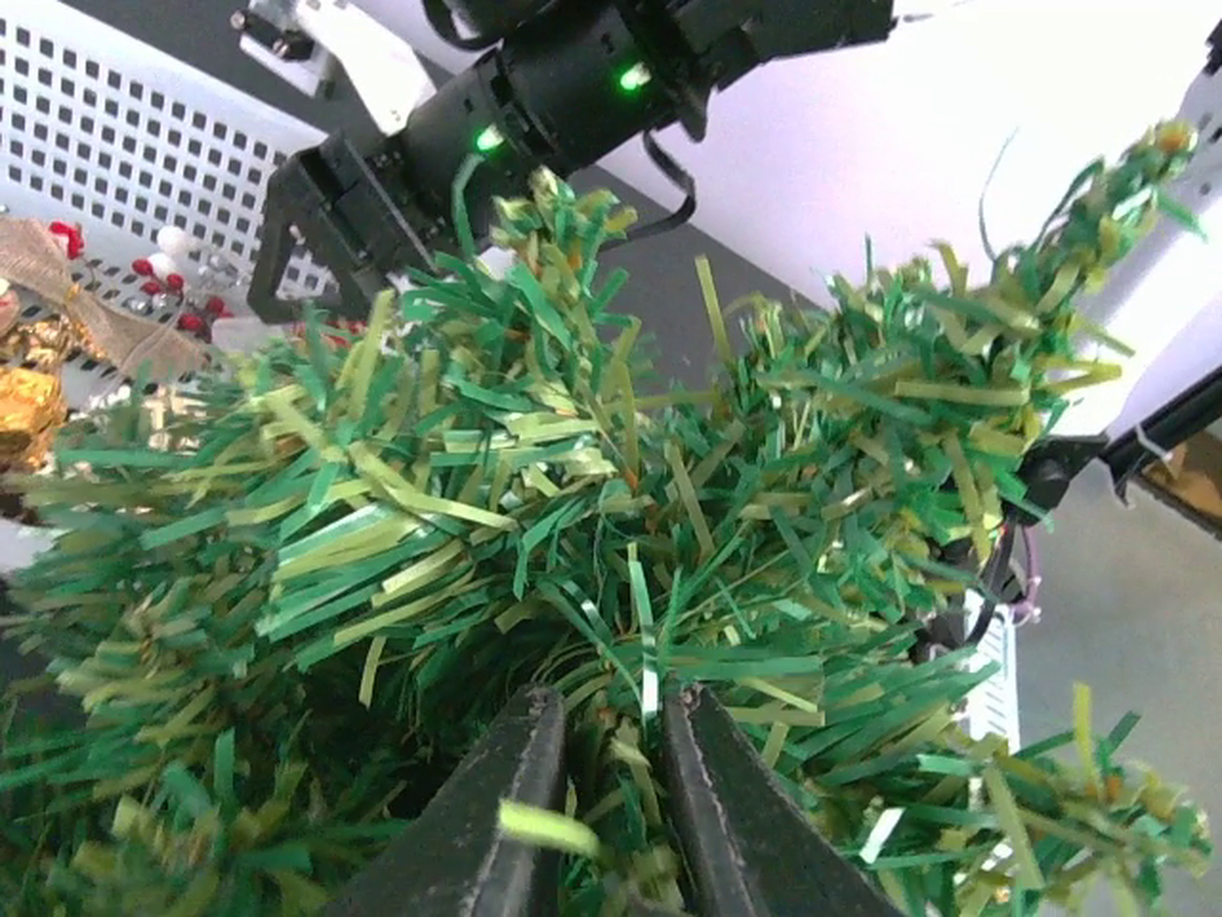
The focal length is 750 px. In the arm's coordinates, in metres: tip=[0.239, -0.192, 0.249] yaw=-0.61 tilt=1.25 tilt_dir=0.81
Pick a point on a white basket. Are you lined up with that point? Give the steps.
White basket: at (125, 142)
Going straight down, the gripper lands: below the picture
Gap right in the picture ≈ -0.200 m
Gap up in the picture ≈ 0.320 m
Picture right, in the arm's axes = (cos(yaw), sin(yaw)) = (cos(-0.61), sin(-0.61)) = (0.820, -0.573)
Picture up, in the arm's axes = (-sin(yaw), cos(yaw)) = (0.573, 0.820)
Move = gap right × picture right + gap up × picture up = -0.200 × (0.820, -0.573) + 0.320 × (0.573, 0.820) = (0.019, 0.377) m
Target = tip + move = (0.239, -0.192) + (0.019, 0.377) = (0.258, 0.185) m
Distance to move = √(0.019² + 0.377²) = 0.377 m
Lined up (within 0.02 m)? 0.377 ≥ 0.02, so no
